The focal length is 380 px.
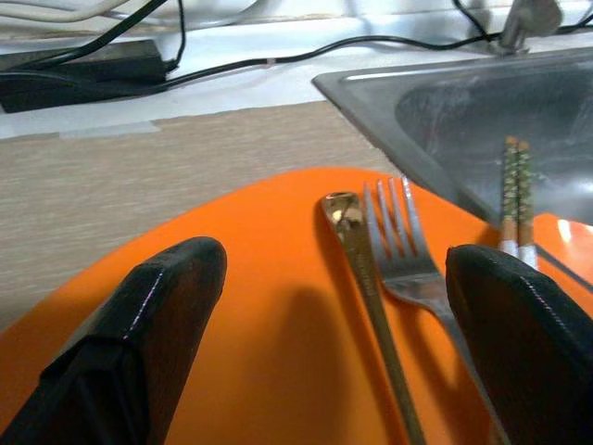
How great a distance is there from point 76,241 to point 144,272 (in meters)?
0.14

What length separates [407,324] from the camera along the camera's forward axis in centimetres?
13.3

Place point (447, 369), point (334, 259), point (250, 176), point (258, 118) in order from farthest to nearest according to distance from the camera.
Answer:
1. point (258, 118)
2. point (250, 176)
3. point (334, 259)
4. point (447, 369)

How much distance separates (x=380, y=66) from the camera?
0.40 metres

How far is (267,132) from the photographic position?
27.7cm

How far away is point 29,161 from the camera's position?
24.6 cm

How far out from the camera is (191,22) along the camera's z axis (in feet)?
1.22

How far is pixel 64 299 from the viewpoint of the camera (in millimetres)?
139

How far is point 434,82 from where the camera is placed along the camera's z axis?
373 millimetres

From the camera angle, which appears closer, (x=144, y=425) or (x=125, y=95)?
(x=144, y=425)

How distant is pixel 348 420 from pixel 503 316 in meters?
0.06

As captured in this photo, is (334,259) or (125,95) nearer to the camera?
(334,259)

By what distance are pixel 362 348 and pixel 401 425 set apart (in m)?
0.03

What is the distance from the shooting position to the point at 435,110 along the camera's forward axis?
15.27 inches

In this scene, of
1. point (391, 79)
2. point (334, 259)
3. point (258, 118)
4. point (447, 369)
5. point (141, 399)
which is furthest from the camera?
point (391, 79)

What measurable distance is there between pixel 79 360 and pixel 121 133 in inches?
10.08

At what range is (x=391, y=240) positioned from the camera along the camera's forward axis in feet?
0.53

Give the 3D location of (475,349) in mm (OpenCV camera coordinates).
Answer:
(41, 29, 86)

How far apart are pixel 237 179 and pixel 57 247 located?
10.0cm

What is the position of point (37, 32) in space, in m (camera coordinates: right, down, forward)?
(-0.225, -0.164, 0.323)

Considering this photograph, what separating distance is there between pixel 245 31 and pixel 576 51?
38.7 cm

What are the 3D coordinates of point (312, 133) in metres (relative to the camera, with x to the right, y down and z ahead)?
(0.011, -0.065, 0.276)

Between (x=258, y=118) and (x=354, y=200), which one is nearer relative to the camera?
(x=354, y=200)
